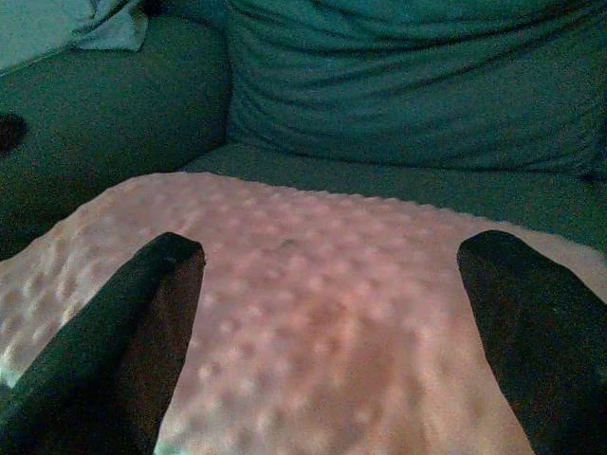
Of the pillow @ x=322, y=313 and the spot at x=430, y=144, the camera is farther from the spot at x=430, y=144.
For the spot at x=527, y=404 versus the spot at x=23, y=81, the deeper object is the spot at x=23, y=81.
Of the spot at x=385, y=50 and the spot at x=587, y=219, the one nearer the lens is the spot at x=587, y=219.
The estimated distance from the pillow @ x=322, y=313 to the spot at x=587, y=219 is 335 mm.
In the real scene, the spot at x=98, y=66 and the spot at x=23, y=81 are separated by 79 mm, point to point.
The estimated depth of the spot at x=320, y=114 from the camera is 505 mm.
The camera sees the spot at x=98, y=66 at a depth of 448 mm.
